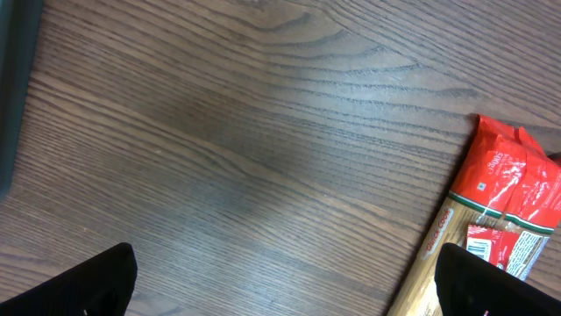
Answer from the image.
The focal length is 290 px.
Distance from the end of the fingers to the barcode near [478, 245], please. Answer: 7.6 in.
